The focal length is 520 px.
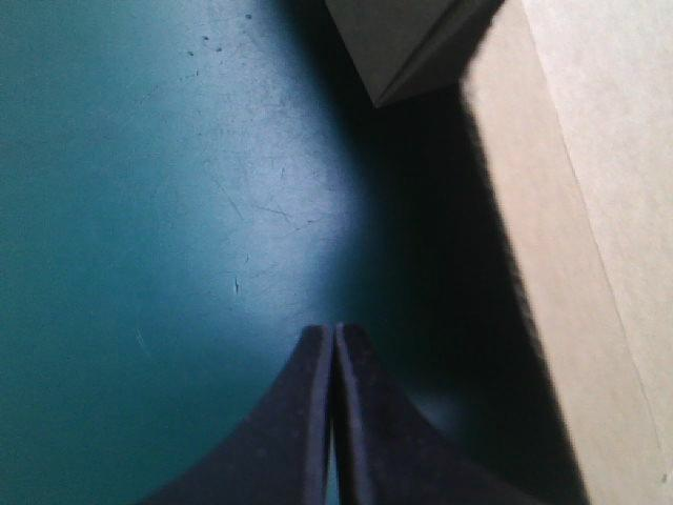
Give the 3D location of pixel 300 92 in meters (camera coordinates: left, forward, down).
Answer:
(0.019, 0.304, -0.079)

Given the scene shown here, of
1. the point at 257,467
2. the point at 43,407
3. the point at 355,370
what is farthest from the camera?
the point at 43,407

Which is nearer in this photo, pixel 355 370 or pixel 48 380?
pixel 355 370

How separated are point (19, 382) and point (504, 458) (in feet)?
0.823

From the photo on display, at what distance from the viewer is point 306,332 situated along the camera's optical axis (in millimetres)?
111

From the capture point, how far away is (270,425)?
7.7 centimetres

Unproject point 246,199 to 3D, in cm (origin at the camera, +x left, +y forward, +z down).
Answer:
(4.8, 28.9, -1.5)

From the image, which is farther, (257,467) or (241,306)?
(241,306)

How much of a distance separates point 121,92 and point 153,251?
0.301ft

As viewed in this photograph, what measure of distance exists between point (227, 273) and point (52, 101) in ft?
0.437

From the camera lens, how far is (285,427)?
0.249 feet

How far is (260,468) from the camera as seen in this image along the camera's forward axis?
65 millimetres

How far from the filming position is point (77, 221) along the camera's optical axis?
0.275 meters

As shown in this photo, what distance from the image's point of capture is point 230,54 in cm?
30.3

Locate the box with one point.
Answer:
(589, 211)

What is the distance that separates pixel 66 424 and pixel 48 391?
18 mm

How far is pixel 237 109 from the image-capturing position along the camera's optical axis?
0.976 feet

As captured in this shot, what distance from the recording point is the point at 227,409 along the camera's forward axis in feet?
0.879
